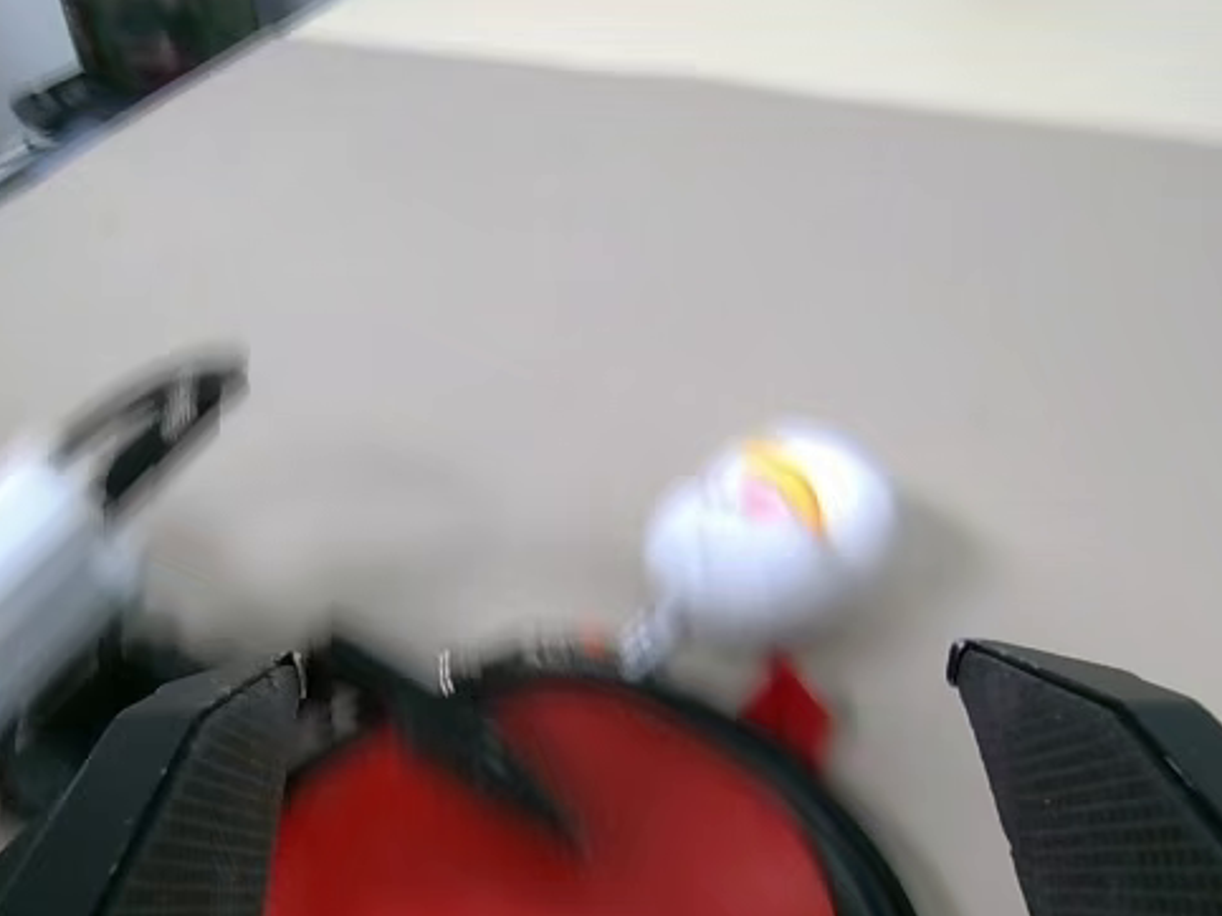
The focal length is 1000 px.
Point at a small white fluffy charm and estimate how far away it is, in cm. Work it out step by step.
Position in the image: (767, 545)
Opposite edges: (657, 586), (894, 491)
Size in the image = sqrt((894 - 657)**2 + (586 - 491)**2) = 255 px
Physical size ~ 6.4 cm
Distance from the camera = focal length * physical size / size in the image = 1000 * 6.4 / 255 = 25.1 cm
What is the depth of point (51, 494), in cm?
18.4
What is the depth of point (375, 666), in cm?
23.4
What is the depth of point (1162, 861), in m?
0.07
